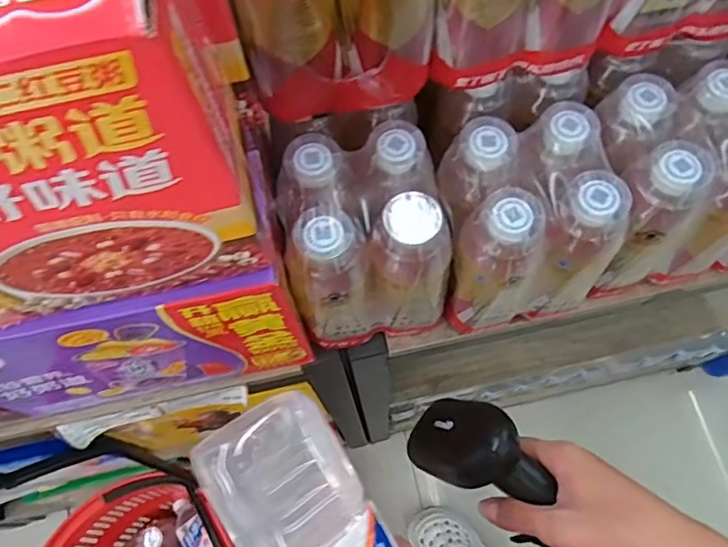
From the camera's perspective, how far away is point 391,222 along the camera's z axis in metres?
0.412

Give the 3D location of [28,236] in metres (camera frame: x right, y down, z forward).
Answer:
(-0.163, -0.018, 0.276)

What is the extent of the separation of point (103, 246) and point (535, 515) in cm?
31.3

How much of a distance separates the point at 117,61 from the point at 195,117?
41 mm

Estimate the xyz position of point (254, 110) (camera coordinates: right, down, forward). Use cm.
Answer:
(-7.8, -11.6, 40.5)

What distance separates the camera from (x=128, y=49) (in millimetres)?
193

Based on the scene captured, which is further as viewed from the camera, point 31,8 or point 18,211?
point 18,211

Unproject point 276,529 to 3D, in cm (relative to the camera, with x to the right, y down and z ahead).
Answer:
(-4.0, 11.7, 26.2)

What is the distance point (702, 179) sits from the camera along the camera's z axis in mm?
417

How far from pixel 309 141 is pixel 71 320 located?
0.212 meters

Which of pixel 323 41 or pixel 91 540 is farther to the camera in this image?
pixel 91 540

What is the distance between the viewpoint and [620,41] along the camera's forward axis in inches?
17.33

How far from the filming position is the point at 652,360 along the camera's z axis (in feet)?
3.925

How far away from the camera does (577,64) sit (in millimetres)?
446

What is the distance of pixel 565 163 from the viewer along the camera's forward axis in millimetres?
457

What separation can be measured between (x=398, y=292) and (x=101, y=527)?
970 mm

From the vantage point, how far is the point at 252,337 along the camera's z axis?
464mm

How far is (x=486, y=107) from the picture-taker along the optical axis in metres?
0.492

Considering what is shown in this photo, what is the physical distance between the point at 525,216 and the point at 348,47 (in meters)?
0.172

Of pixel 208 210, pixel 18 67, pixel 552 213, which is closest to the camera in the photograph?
pixel 18 67

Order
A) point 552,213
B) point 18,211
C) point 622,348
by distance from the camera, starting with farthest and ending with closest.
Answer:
1. point 622,348
2. point 552,213
3. point 18,211

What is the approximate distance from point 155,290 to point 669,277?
0.480m
